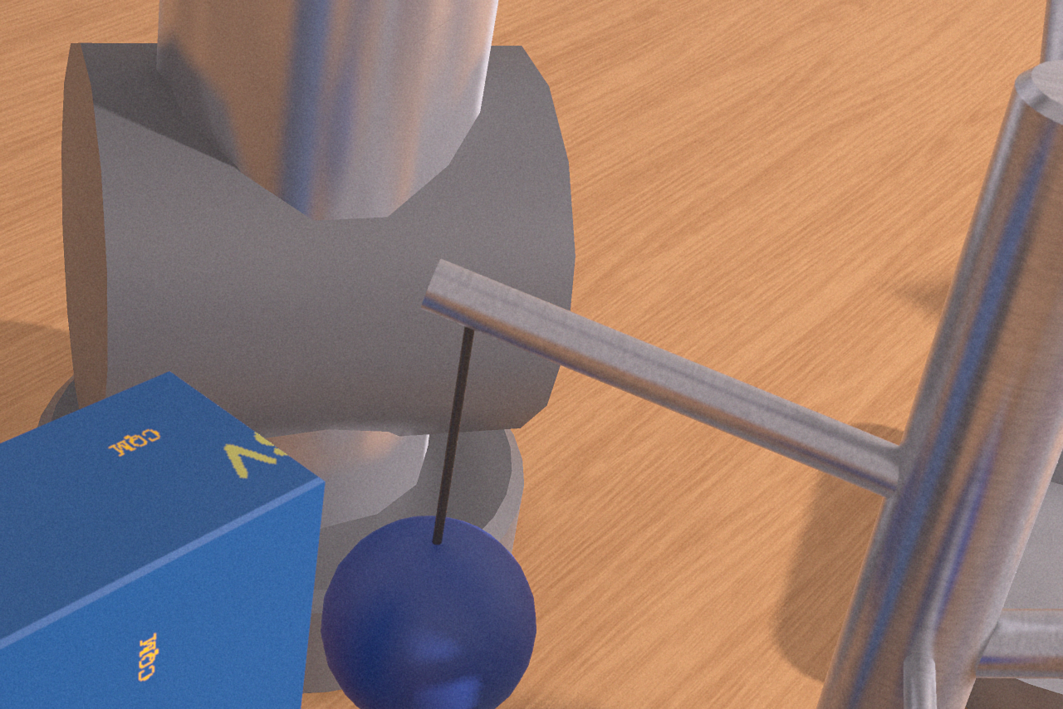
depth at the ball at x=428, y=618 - 34.5 cm
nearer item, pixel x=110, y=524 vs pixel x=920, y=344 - pixel x=110, y=524
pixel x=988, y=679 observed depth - 49.6 cm
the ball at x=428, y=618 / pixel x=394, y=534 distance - 2.1 cm
